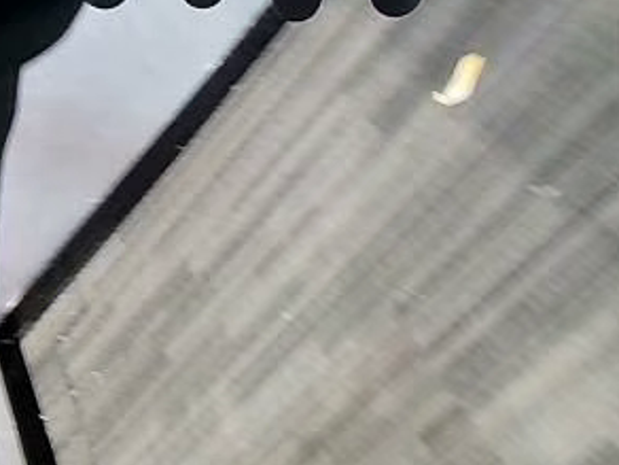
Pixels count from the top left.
What's the camera depth reading for the surface at [30, 119] (cm)?
Answer: Around 78.1 centimetres.
How far does the surface at [215, 66] lie from the point of view of this shot (cm)?
Answer: 86.3 centimetres.
200 centimetres — is the surface at [200, 66] closer than that to the camera?
Answer: Yes.
Looking at this photo, what's the depth of the surface at [352, 459] (cm)?
Answer: Maybe 69.7 centimetres.
Estimate the camera's range to the surface at [386, 417]. Use cm.
Answer: Roughly 68.4 centimetres.
Give me the depth of the surface at [393, 134]. Use cm.
Answer: Maybe 72.8 centimetres.
Estimate depth: the surface at [507, 43]. Use cm.
Answer: About 67.4 centimetres.
Say how far the surface at [215, 66] is from the surface at [393, 134]. Use cm.
Answer: Roughly 27.9 centimetres in a straight line.
